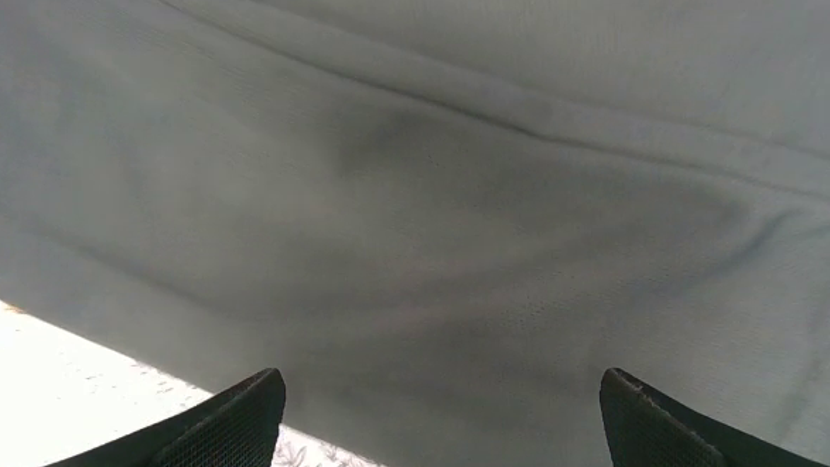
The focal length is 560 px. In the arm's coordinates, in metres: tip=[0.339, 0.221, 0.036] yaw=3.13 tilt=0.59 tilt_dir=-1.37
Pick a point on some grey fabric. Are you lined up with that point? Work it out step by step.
Grey fabric: at (440, 191)
Going straight down, the gripper lands at: (451, 351)
Error right in the image ≈ -0.004 m
Error up in the image ≈ 0.048 m
Image right, in the arm's axes = (cos(yaw), sin(yaw)) = (cos(3.13), sin(3.13)) = (-1.000, 0.012)
Image up, in the arm's axes = (-sin(yaw), cos(yaw)) = (-0.012, -1.000)
Move = error right · image right + error up · image up = -0.004 · (-1.000, 0.012) + 0.048 · (-0.012, -1.000) = (0.003, -0.048) m
Target = tip + move = (0.339, 0.221) + (0.003, -0.048) = (0.342, 0.173) m
Distance to move = √(0.003² + (-0.048)²) = 0.048 m
Lined up (within 0.02 m)? 0.048 ≥ 0.02, so no
